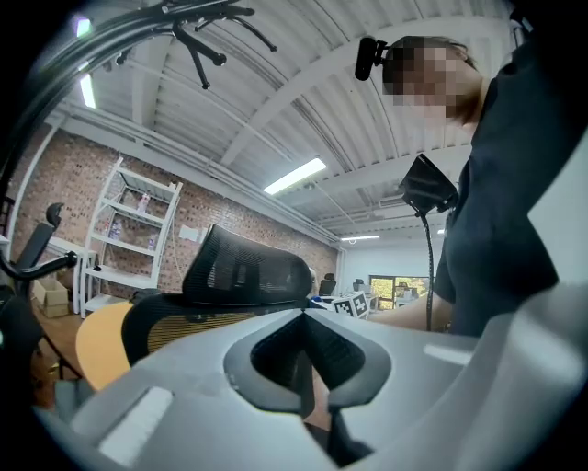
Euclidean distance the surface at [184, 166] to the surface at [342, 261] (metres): 5.41
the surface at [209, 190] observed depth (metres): 2.35
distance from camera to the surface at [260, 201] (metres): 3.11
